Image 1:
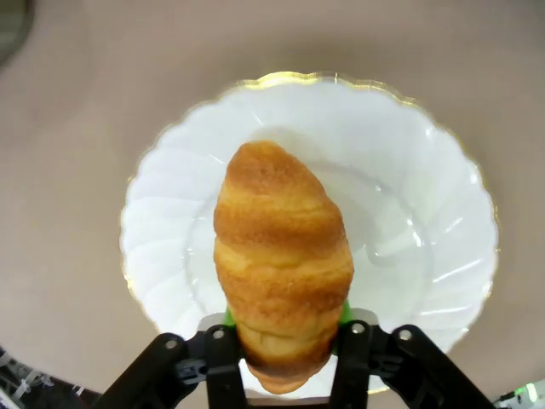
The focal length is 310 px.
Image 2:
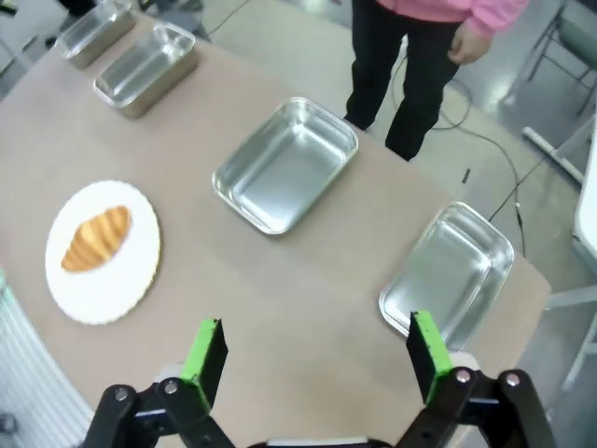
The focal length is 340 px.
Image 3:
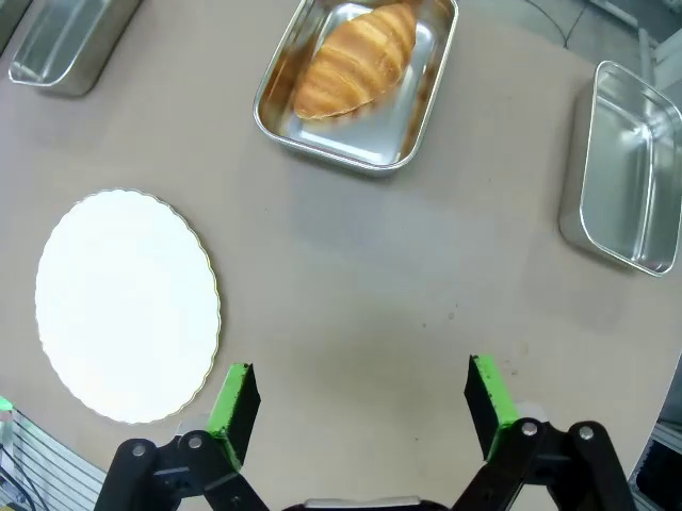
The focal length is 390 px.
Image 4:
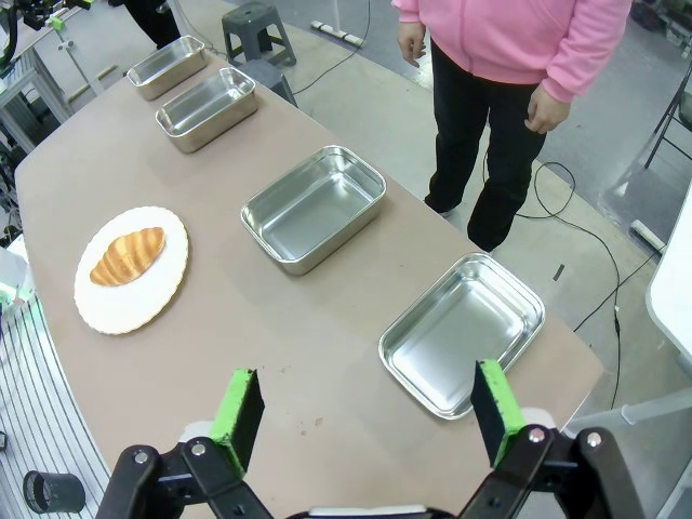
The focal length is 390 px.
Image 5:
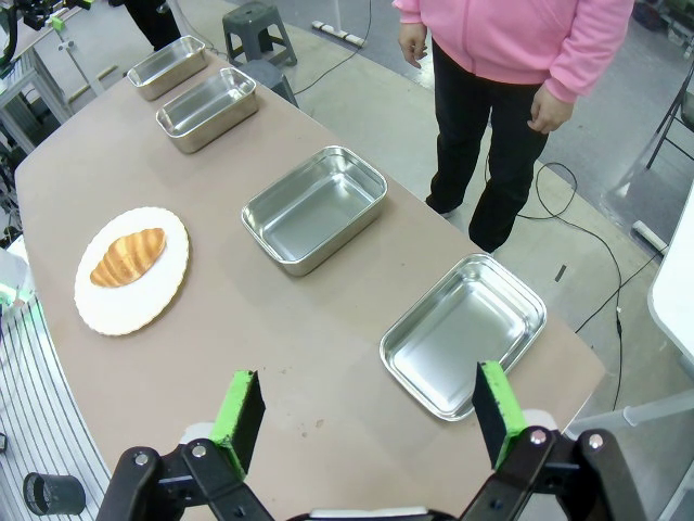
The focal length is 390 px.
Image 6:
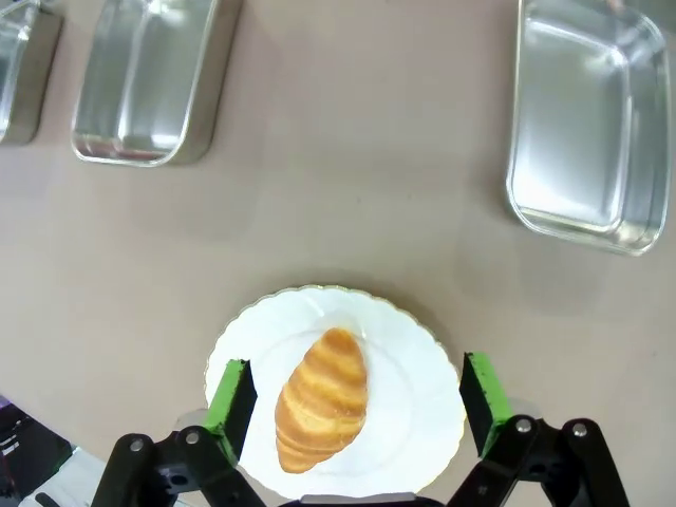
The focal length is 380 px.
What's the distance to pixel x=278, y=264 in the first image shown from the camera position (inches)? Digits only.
3.8
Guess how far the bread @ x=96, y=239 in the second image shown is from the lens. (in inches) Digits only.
16.5
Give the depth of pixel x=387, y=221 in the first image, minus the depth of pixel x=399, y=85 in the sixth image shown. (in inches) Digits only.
-4.7
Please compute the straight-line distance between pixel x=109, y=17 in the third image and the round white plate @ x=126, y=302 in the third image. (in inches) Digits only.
11.8
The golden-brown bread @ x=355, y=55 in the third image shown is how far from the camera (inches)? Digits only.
10.9
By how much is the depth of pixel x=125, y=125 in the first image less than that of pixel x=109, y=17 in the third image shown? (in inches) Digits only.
5.5
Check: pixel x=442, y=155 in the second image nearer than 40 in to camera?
No
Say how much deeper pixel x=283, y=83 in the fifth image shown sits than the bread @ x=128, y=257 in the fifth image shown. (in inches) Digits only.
37.4
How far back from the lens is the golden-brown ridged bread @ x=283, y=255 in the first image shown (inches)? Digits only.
3.8
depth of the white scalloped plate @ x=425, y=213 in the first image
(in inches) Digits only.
5.3
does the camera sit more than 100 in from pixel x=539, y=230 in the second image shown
No
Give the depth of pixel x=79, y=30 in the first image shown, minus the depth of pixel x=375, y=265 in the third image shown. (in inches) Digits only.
-7.6
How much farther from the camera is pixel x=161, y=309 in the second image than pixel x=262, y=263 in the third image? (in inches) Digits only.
4.4
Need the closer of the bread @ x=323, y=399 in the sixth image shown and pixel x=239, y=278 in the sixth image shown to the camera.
bread @ x=323, y=399 in the sixth image shown
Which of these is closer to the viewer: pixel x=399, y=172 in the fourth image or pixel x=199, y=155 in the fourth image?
pixel x=199, y=155 in the fourth image
